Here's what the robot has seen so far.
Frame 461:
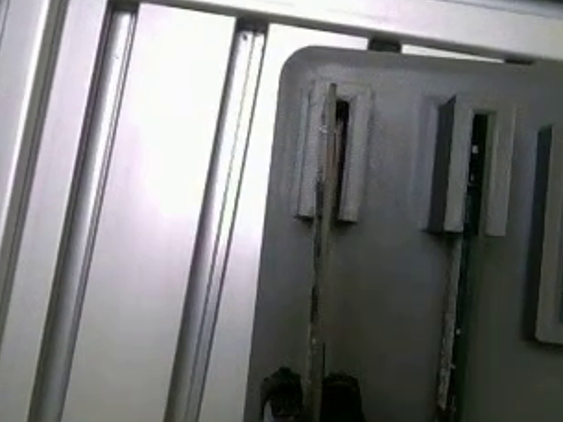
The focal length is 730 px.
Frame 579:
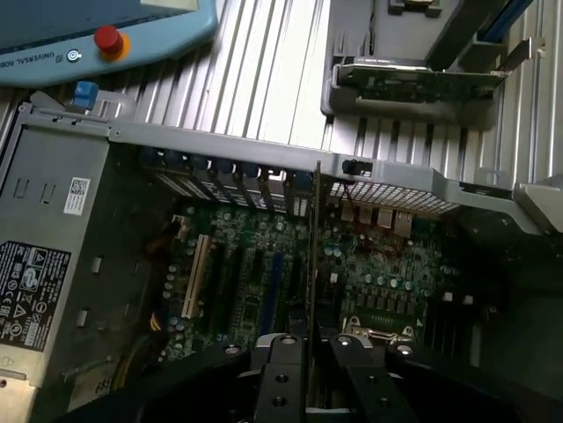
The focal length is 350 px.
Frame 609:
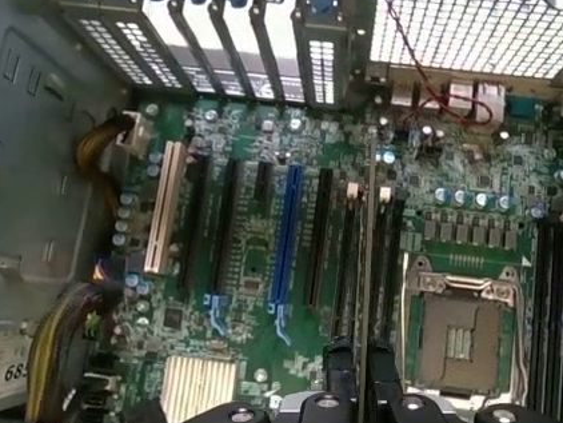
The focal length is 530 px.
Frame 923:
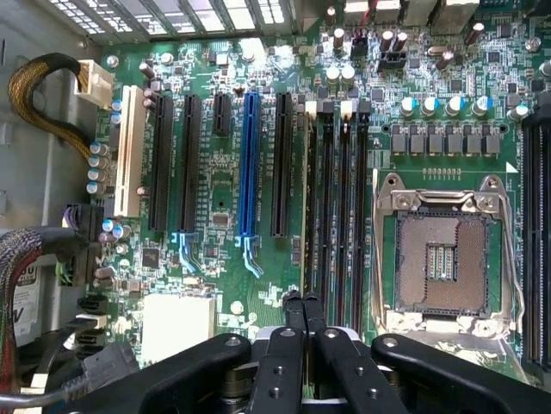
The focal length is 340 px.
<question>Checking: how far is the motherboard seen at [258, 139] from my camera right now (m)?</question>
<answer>It's 0.217 m away.</answer>
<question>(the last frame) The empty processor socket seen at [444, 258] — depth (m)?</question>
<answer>Roughly 0.195 m.</answer>
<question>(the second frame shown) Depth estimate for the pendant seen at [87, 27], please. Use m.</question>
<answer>It's about 0.411 m away.</answer>
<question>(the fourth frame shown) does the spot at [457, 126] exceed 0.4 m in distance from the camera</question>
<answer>no</answer>
